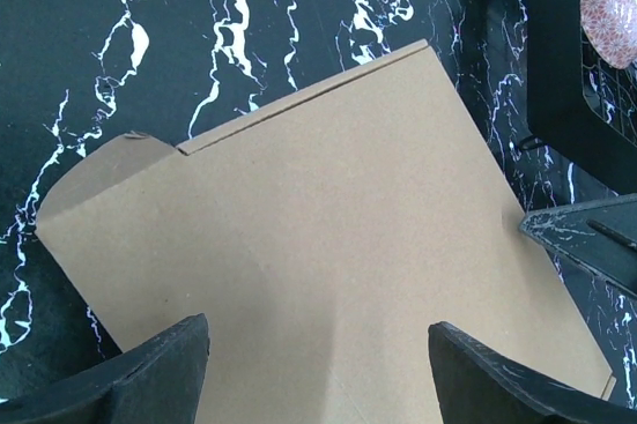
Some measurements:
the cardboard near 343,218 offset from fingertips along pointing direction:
7.5 cm
